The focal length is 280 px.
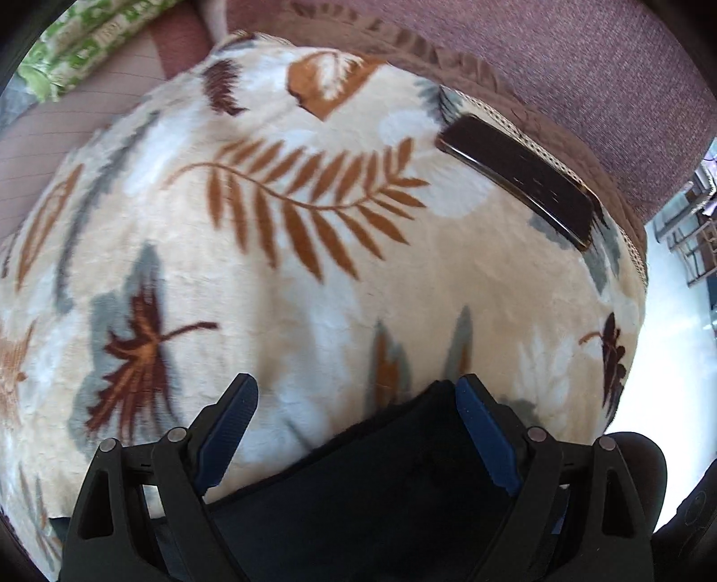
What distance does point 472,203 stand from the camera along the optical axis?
174mm

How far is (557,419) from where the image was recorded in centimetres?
12.1

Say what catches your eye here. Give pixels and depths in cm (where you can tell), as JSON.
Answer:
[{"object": "bright floor", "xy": [672, 349]}, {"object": "dark phone", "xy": [520, 179], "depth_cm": 18.4}, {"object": "pants", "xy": [381, 484], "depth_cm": 9.7}]

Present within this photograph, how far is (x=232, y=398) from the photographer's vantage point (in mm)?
87

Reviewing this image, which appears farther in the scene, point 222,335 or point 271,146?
point 271,146

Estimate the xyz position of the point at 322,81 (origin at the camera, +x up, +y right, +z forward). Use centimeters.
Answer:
(22.0, -3.4, 21.1)

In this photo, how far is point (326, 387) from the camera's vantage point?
0.402 ft

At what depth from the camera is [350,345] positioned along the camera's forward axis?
0.131m

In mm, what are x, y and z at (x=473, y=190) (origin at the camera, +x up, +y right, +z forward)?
(82, 87, 180)

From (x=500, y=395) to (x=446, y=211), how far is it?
0.390ft

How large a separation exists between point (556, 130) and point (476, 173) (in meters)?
0.167

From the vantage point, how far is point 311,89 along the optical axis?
0.210 m

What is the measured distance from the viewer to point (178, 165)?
0.480ft

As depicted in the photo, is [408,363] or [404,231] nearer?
[408,363]

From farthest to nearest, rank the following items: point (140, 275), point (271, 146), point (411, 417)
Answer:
point (271, 146)
point (140, 275)
point (411, 417)

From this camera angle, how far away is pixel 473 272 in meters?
0.152

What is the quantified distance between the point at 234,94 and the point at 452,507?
380 millimetres

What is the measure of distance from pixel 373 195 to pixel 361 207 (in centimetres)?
1.4
